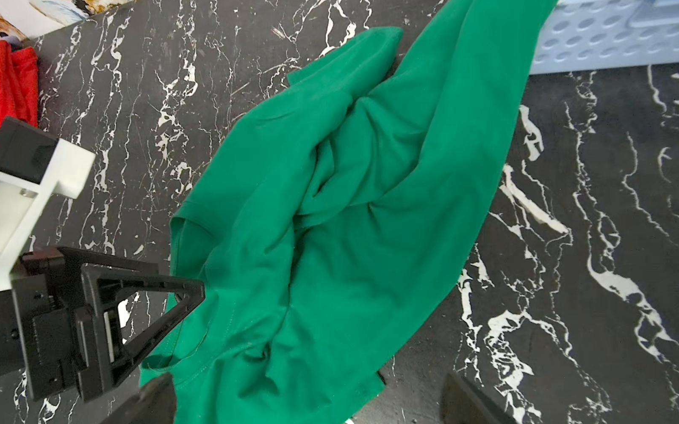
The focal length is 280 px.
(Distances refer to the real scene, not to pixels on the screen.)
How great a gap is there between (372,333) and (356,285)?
0.040 m

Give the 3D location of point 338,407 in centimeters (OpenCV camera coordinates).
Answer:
(-0.1, 15.1, 22.9)

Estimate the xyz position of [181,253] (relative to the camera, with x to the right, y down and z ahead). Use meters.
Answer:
(-0.170, 0.042, 0.287)

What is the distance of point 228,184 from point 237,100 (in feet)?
0.385

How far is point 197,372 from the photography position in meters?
0.254

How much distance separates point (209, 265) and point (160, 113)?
0.772ft

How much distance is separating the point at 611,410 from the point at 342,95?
295 millimetres

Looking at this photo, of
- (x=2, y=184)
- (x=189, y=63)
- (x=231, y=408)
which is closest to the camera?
(x=2, y=184)

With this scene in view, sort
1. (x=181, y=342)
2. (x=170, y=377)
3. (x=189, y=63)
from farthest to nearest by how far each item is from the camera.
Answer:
(x=189, y=63)
(x=181, y=342)
(x=170, y=377)

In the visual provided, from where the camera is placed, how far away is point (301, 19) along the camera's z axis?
0.373 meters

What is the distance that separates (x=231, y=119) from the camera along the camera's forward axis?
1.141ft

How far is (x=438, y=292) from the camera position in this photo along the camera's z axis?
0.244m

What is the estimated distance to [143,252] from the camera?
313 millimetres

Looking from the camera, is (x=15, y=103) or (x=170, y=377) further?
(x=15, y=103)

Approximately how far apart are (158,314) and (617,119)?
0.461m

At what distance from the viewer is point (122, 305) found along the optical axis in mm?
297

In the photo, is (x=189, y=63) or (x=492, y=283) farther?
(x=189, y=63)

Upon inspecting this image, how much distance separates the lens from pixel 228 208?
0.297m

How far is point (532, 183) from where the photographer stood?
0.263 metres

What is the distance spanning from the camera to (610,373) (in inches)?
8.39

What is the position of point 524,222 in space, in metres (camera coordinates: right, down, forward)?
(0.151, 0.009, 0.254)

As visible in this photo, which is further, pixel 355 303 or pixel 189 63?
pixel 189 63

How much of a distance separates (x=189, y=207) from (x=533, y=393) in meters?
0.341
